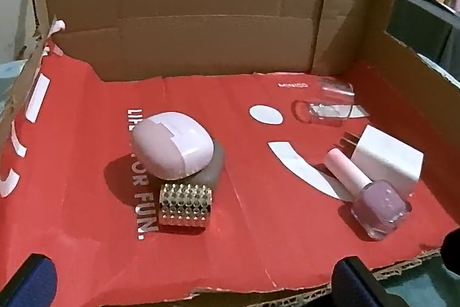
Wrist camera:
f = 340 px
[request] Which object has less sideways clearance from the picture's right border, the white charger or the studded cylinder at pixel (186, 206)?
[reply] the white charger
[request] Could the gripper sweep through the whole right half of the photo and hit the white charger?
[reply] yes
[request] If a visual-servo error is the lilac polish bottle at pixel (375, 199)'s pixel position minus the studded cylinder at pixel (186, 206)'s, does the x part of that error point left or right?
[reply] right
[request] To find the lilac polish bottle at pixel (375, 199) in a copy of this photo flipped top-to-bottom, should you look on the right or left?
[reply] right
